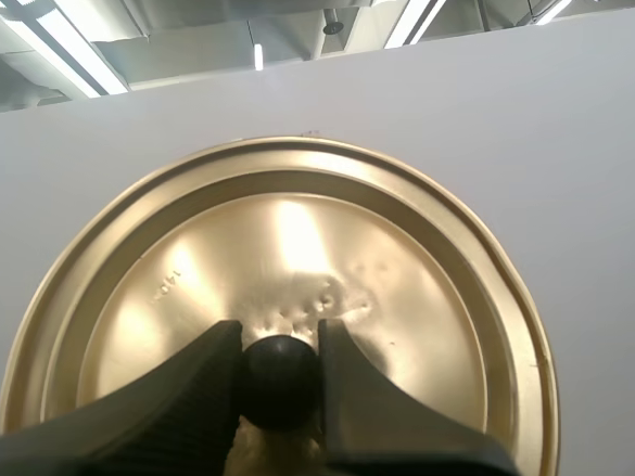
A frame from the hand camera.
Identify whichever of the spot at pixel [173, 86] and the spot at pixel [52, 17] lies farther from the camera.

The spot at pixel [52, 17]

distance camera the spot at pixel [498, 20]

3.09 m

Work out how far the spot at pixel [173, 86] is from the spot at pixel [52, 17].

2.21 m

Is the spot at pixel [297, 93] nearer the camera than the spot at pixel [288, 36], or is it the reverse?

The spot at pixel [297, 93]

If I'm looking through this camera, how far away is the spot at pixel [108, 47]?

2.80 m

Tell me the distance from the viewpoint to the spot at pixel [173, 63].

2.86 m

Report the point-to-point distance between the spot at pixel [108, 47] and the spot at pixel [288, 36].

1.21 m

